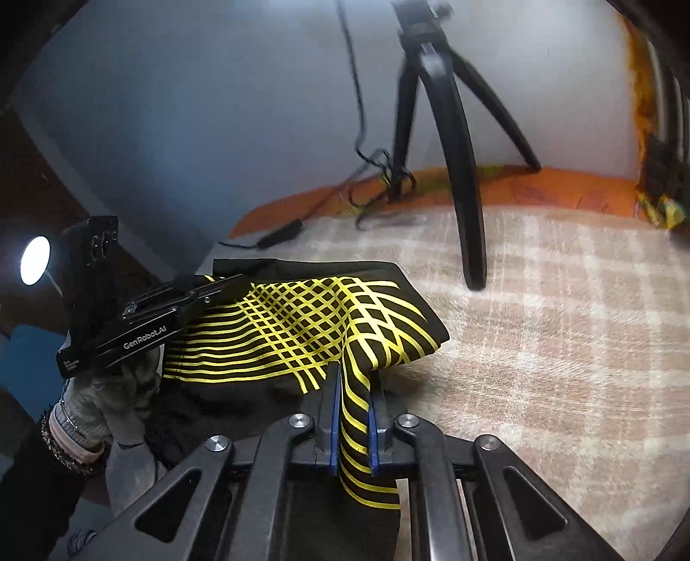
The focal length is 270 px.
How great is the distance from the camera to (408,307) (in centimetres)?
11.8

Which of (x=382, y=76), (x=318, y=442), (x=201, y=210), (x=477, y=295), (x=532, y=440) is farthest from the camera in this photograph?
(x=201, y=210)

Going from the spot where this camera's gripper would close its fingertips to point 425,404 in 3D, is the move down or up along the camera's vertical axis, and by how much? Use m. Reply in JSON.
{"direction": "down", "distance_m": 0.024}

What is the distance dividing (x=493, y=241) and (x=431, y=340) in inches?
4.50

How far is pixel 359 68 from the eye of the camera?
0.618ft

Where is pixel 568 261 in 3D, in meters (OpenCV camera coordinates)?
(0.153, -0.025, 0.135)

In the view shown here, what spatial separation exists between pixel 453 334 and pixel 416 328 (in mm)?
57

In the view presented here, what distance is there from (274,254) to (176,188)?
0.450m

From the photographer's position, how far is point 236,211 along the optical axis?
524 millimetres

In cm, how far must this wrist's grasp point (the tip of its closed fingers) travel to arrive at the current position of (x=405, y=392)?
4.4

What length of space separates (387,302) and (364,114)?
23.3 cm

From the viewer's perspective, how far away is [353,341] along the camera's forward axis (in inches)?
4.15

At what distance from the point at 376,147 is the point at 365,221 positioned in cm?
10.1

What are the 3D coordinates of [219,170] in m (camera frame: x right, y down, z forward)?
(-0.233, -0.234, 0.413)

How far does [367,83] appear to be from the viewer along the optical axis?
203 mm

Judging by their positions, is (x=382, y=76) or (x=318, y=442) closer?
(x=318, y=442)

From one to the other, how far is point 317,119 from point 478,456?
1.098 ft

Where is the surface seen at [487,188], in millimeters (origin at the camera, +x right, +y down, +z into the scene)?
(132, -102, 209)

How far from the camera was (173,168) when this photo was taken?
44.9cm

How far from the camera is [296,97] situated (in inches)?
9.55

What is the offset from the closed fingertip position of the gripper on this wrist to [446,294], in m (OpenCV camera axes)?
(0.067, -0.038, 0.043)

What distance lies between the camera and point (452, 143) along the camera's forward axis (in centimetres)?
12.7

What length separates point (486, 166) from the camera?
0.742 ft

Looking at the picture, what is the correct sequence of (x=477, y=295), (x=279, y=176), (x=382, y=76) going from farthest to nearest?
(x=279, y=176) → (x=382, y=76) → (x=477, y=295)

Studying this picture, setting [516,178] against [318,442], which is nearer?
[318,442]

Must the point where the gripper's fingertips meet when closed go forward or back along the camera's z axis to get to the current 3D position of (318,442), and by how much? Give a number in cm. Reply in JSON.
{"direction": "back", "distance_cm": 5.7}

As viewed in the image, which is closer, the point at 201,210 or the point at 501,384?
the point at 501,384
